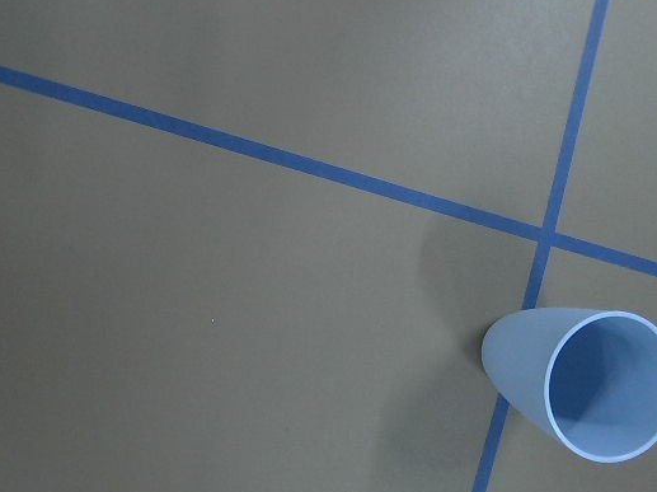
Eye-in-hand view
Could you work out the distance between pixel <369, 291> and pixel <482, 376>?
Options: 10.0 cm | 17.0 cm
10.0 cm
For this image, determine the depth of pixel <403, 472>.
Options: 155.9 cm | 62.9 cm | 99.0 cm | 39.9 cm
39.9 cm
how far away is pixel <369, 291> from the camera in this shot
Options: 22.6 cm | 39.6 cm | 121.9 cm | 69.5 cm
39.6 cm
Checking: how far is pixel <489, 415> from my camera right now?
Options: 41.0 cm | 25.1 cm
41.0 cm
